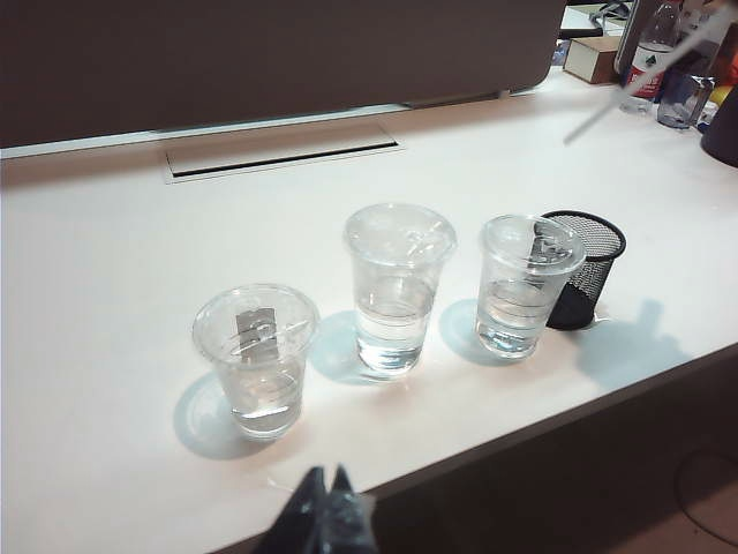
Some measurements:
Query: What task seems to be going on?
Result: Handling clear cups of liquid
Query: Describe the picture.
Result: Three clear plastic cups holding clear liquid stand near a black mesh holder on a white table, with a bottle and other items in the background.
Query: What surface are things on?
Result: They are on a white tabletop.
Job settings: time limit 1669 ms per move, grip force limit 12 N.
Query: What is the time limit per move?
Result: 1669 ms
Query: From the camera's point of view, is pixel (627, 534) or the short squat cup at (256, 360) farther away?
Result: pixel (627, 534)
